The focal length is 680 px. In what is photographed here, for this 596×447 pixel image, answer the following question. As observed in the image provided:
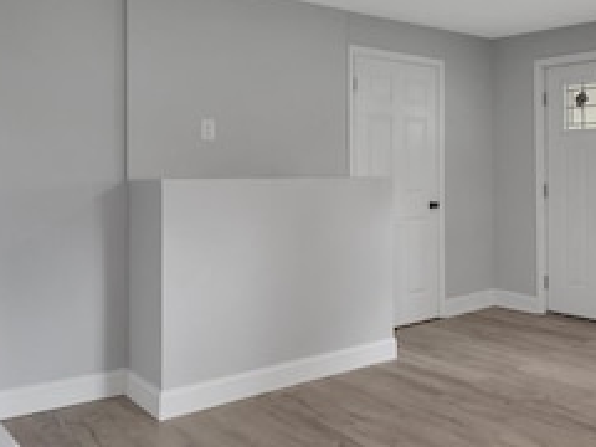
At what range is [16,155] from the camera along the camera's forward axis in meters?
3.78

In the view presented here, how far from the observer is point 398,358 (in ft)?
14.5

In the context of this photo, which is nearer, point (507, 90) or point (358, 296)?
point (358, 296)

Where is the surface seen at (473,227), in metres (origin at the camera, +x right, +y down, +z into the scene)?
(1.51, 0.03, 5.64)

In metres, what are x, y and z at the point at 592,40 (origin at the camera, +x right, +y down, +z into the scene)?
(2.25, -1.40, 4.79)

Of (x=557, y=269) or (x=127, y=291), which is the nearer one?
(x=127, y=291)

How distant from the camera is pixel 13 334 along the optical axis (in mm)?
3842

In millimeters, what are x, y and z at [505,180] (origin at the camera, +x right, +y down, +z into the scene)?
(1805, -373, 5636)

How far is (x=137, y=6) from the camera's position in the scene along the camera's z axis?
159 inches

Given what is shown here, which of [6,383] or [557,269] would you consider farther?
[557,269]

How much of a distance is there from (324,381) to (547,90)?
2.98 m

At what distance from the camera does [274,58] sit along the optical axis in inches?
178

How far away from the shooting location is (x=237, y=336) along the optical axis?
3.89 metres

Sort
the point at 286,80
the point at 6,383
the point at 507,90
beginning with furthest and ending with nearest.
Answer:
the point at 507,90 → the point at 286,80 → the point at 6,383

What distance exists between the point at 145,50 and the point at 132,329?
155 cm

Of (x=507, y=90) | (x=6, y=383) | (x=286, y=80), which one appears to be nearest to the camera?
(x=6, y=383)

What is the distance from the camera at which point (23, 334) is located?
3862mm

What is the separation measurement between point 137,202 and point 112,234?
0.80 ft

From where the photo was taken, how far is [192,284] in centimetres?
375

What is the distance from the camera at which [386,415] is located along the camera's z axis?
11.3 ft

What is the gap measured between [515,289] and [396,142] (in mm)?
1683

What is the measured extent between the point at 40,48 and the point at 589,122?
3.73 meters

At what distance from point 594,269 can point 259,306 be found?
2683 millimetres
